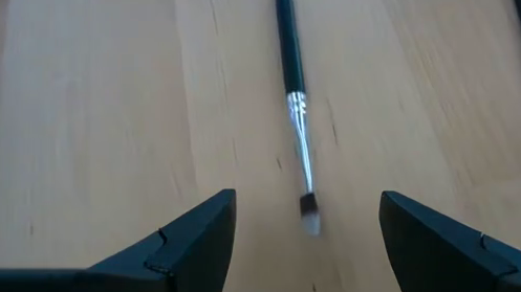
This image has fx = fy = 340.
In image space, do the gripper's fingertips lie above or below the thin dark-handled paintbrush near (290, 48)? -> below
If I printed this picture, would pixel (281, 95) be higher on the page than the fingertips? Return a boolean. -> true
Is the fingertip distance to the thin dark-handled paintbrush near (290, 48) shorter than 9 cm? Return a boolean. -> true
